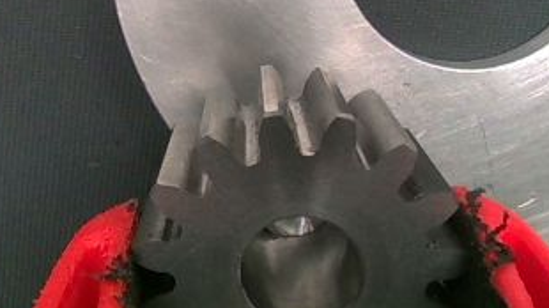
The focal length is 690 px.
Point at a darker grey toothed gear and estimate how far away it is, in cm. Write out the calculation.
Pixel: (298, 211)
Edge pixels: (153, 191), (430, 297)
Apparent size = √((430 - 153)² + (297 - 191)²) = 297 px
Real size ≈ 3.7 cm
Depth = focal length · real size / apparent size = 690 · 3.7 / 297 = 8.6 cm
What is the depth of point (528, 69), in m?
0.13
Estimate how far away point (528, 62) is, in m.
0.13
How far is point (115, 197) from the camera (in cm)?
14.2
